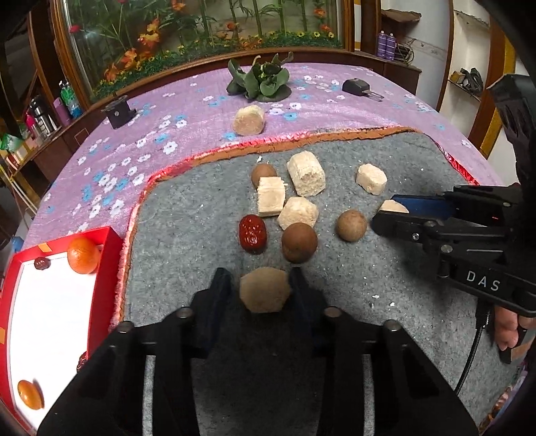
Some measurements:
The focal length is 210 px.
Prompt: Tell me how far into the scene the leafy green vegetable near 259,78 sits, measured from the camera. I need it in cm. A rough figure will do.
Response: Close to 31 cm.

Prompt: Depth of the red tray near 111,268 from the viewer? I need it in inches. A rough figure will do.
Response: Estimated at 5 in.

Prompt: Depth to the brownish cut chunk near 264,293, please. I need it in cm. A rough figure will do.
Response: Estimated at 11 cm.

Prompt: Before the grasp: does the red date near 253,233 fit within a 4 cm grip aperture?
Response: Yes.

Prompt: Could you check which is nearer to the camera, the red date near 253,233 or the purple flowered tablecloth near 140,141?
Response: the red date

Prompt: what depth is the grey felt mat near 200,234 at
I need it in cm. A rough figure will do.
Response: 15 cm from the camera.

